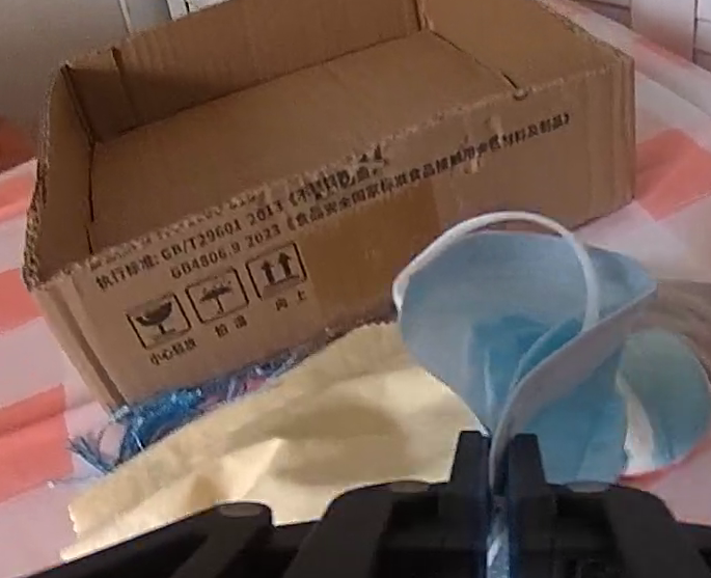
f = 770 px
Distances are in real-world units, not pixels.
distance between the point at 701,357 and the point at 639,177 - 13 centimeters.
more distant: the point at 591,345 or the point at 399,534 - The point at 591,345.
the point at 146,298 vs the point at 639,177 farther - The point at 639,177.
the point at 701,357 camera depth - 25 centimeters.
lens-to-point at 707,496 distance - 23 centimeters.
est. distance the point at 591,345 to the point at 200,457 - 17 centimeters.
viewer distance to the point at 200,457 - 27 centimeters.
